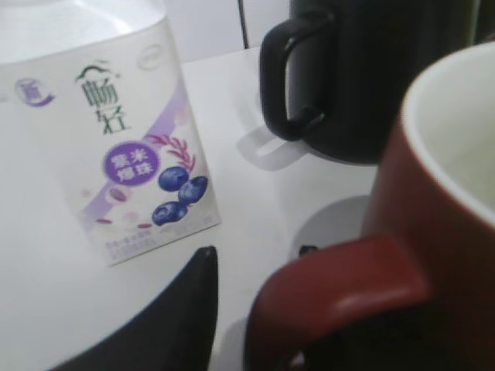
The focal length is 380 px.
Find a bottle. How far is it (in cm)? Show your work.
Pixel: (93, 88)
Edges: (30, 138), (187, 97)
Size in pixels = √((187 - 30)² + (138 - 97)²) = 162 px
Real size ≈ 5.2 cm
Distance = focal length × real size / size in pixels = 380 × 5.2 / 162 = 12.2 cm
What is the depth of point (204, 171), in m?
0.16
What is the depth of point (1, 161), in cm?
23.8
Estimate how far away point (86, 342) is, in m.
0.14
